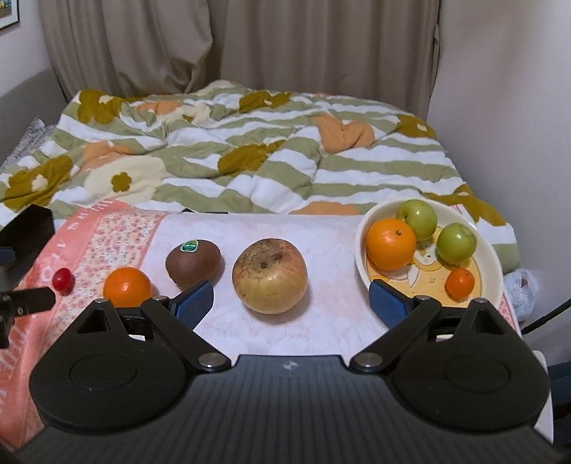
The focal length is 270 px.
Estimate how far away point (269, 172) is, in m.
0.644
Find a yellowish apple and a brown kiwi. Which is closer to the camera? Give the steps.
Yellowish apple: at (269, 275), depth ≈ 22.7 cm
Brown kiwi: at (193, 263), depth ≈ 26.0 cm
Comparison: 22.7 < 26.0
Closer: yellowish apple
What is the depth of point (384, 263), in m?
0.273
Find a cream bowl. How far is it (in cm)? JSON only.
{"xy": [494, 264], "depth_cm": 26.5}
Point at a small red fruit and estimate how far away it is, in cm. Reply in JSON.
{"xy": [64, 280], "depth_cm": 24.5}
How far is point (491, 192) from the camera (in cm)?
75.4
